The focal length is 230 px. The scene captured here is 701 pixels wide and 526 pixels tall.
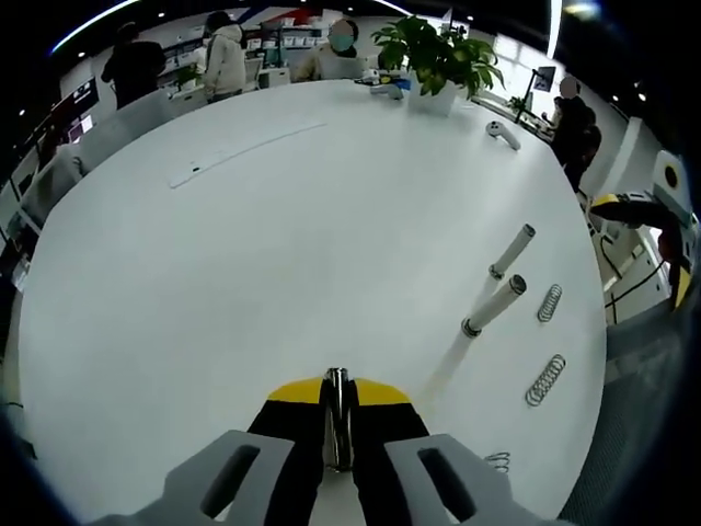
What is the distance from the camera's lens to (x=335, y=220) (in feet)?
0.67

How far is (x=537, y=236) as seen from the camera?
0.23 m

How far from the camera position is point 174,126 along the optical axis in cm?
44.4

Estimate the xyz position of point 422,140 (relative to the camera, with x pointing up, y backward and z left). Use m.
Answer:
(0.242, -0.357, -0.142)

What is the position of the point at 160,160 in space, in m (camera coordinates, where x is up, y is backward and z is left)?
(0.212, -0.294, 0.348)

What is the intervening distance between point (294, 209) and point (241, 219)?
5.1 centimetres

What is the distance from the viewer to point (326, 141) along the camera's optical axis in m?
0.31

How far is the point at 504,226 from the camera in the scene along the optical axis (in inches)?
8.96

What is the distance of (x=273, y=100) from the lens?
52.8 centimetres

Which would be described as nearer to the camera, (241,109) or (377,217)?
(377,217)

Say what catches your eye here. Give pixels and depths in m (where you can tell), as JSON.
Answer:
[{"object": "thin metal pin", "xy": [337, 419], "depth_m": 0.100}, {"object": "standing pins", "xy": [495, 306], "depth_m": 0.117}, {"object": "potted plant", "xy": [436, 55]}]

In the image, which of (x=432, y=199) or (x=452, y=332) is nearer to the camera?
(x=452, y=332)

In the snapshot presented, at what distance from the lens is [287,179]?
0.792ft

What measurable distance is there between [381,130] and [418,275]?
1.076 ft

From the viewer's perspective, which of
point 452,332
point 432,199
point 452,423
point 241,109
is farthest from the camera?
point 241,109

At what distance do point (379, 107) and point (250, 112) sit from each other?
0.34 m

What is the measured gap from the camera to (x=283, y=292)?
157 mm

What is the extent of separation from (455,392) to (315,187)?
224mm
